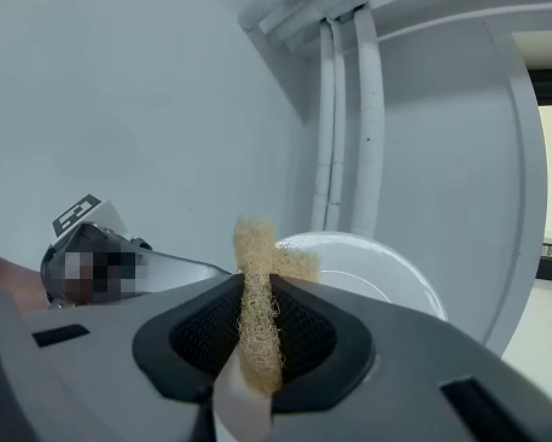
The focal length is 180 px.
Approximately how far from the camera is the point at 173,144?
577 mm

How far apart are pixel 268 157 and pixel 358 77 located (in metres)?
0.611

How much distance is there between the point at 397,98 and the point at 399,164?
301mm

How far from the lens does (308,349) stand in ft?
0.259

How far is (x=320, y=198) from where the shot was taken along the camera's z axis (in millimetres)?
721

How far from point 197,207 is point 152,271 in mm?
649

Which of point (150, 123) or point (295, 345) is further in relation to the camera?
point (150, 123)

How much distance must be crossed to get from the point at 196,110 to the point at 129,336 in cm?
77.9

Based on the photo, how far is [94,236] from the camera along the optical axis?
0.108 meters

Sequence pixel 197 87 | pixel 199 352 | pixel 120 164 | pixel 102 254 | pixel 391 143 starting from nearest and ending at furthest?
pixel 199 352
pixel 102 254
pixel 120 164
pixel 197 87
pixel 391 143

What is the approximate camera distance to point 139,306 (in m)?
0.064

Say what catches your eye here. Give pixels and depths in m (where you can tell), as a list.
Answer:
- sponge (255, 294): 0.108 m
- plate (382, 273)

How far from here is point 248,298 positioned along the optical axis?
107 millimetres

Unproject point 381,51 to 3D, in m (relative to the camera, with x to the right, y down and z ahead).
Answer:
(0.558, -0.802, 0.608)

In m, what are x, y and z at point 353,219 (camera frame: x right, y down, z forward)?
(0.269, -0.001, 0.622)

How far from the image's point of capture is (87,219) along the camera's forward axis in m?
0.110

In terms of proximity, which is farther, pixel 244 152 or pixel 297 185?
pixel 297 185

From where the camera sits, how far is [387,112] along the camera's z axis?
667 millimetres
